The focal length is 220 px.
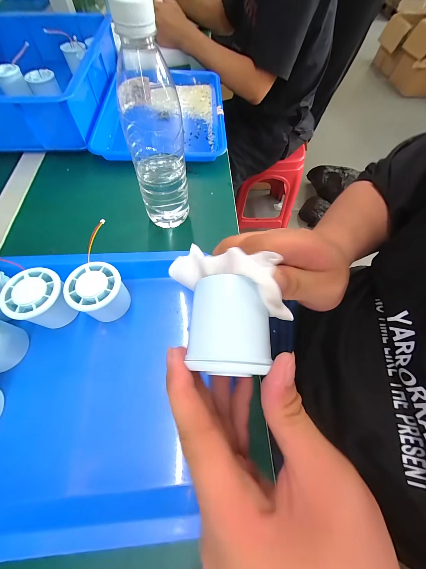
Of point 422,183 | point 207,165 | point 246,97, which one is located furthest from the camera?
point 246,97

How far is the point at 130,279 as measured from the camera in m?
0.281

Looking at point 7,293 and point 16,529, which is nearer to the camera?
point 16,529

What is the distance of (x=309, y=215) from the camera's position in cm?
127.5

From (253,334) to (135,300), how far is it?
0.648 feet

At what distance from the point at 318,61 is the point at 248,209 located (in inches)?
31.34

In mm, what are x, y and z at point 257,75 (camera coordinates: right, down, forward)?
(108, -516, 525)

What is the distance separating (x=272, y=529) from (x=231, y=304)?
0.317 ft

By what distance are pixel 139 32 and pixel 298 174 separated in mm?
935

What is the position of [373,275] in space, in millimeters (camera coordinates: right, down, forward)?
(205, -12, 283)

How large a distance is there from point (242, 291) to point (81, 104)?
22.75 inches

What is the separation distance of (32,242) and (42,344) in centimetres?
15.9

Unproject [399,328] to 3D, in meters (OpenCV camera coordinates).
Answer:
(0.189, 0.043, 0.227)

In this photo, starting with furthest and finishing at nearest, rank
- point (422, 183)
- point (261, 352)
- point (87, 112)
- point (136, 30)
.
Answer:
point (87, 112), point (422, 183), point (136, 30), point (261, 352)

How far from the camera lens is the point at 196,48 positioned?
0.527 m

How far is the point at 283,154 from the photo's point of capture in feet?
2.751

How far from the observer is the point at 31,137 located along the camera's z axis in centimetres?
37.4

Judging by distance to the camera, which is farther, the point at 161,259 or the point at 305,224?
the point at 305,224

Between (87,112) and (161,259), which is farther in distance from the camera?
(87,112)

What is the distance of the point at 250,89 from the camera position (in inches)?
22.10

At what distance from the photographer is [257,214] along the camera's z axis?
1.401m

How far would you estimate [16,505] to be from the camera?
0.187 meters

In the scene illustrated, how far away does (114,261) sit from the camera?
0.276m
